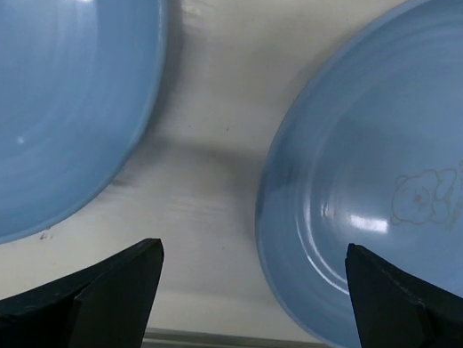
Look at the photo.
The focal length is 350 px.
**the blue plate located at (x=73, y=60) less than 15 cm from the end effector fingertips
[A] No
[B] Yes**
B

